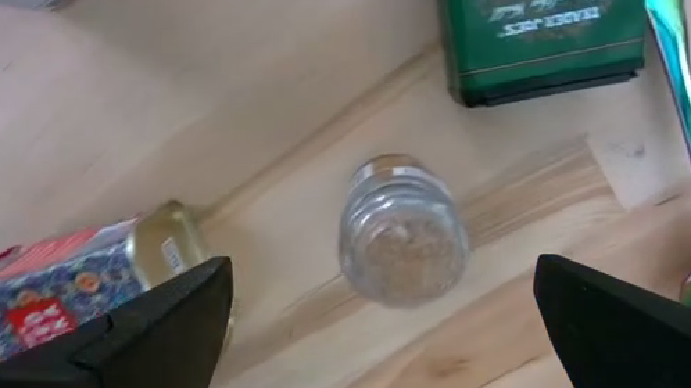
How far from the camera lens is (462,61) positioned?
0.137 meters

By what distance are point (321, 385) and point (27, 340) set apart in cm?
12.0

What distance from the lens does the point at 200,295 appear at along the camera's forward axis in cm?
8.7

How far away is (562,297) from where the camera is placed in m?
0.095

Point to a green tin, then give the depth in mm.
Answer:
[548,4], 129 mm

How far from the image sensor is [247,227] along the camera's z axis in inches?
7.38

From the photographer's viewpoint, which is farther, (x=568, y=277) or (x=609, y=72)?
(x=609, y=72)

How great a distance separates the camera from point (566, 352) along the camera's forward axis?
0.310 feet

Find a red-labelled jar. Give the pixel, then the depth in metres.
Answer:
(50, 305), 0.147 metres

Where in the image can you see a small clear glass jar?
(403,234)

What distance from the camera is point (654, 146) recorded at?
0.557ft

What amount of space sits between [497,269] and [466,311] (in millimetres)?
23

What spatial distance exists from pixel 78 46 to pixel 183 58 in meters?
0.041

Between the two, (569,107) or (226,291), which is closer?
(226,291)

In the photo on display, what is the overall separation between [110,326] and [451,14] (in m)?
0.121

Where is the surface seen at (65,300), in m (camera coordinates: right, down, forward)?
(-0.092, 0.035, 0.146)

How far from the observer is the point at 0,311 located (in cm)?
14.9

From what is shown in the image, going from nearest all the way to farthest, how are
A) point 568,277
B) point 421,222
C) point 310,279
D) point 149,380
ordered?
point 149,380
point 568,277
point 421,222
point 310,279

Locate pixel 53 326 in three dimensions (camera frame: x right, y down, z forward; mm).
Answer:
(-98, 45, 149)

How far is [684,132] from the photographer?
0.541 feet
